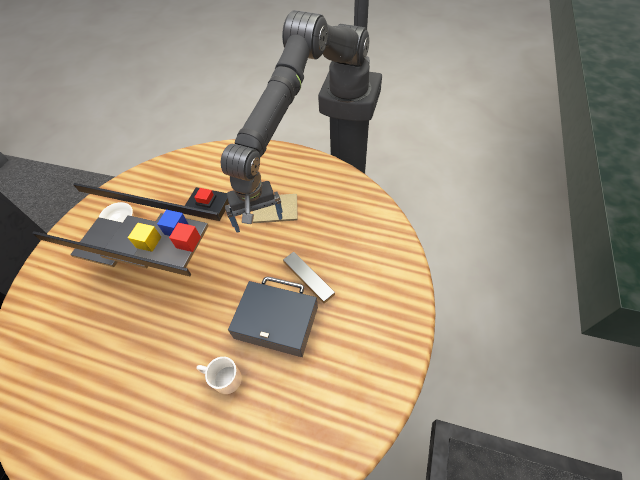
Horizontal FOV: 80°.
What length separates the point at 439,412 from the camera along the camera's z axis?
160.0cm

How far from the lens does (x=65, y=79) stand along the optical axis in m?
3.11

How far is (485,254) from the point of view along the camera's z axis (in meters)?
2.02

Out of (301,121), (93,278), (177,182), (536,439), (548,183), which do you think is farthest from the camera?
(301,121)

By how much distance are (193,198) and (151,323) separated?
0.44m

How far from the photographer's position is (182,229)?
0.93m

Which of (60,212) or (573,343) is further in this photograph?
(60,212)

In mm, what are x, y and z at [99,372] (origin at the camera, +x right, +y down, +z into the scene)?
(-587, 353, 1011)

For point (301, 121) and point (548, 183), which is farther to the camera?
point (301, 121)

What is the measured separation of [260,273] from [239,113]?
194.8 centimetres

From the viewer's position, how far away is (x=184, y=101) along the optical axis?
2.87 m

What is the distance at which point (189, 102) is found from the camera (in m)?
2.86

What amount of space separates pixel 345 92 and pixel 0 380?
1384mm

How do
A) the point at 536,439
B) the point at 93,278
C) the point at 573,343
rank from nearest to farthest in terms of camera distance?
the point at 93,278 < the point at 536,439 < the point at 573,343

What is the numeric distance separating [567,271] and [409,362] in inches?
55.53

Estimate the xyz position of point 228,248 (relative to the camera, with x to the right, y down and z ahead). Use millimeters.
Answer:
(-293, 27, 1214)

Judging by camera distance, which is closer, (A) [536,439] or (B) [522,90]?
(A) [536,439]

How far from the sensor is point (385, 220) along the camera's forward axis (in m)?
1.25

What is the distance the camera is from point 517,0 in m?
3.50

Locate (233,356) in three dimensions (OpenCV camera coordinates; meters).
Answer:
(-0.232, 0.313, 1.019)

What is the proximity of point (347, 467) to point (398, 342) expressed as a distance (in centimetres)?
32.4

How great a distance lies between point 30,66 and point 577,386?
445.7cm

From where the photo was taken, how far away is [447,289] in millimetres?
1913
